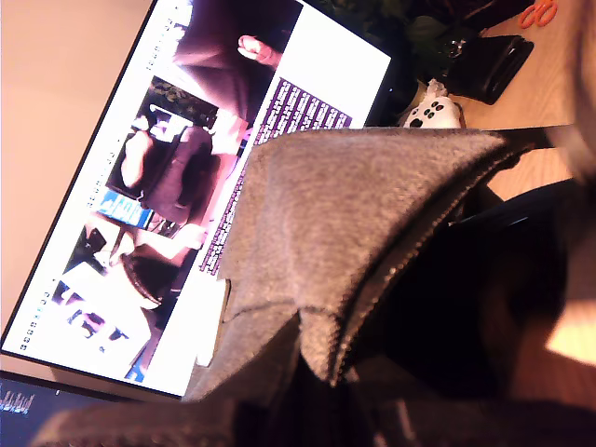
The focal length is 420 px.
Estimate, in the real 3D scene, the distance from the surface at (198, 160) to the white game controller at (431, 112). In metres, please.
0.327 m

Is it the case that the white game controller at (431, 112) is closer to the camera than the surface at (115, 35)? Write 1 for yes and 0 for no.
0

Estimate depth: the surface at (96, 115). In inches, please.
It's 19.4 in away.

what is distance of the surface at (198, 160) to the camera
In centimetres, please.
Close to 52.1 cm.

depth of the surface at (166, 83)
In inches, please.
Roughly 19.7 in from the viewpoint.

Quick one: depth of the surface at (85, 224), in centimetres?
Roughly 48.6 cm.

